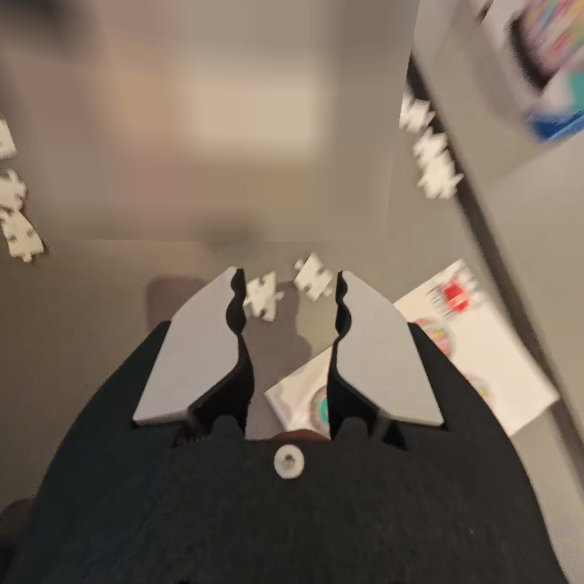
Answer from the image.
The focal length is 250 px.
> Guess how far the spot at 15,509 is from the lens.
~17.9 centimeters
> Check whether the distance from the camera to the spot at 478,148 is below 10 centimeters. Return a boolean.
false
> The spot at 478,148 is how far from the spot at 186,527?
~33.8 centimeters
> i need the depth for the spot at 326,287
~21.6 centimeters
> Depth estimate for the spot at 556,49, please.
~21.5 centimeters
> The spot at 534,257 is less than 13 centimeters from camera, true? Return a boolean.
false
> The spot at 326,287 from the spot at 534,257, distance?
~20.2 centimeters
> How far off is the spot at 186,527 from whoever took this picture?
~4.1 centimeters
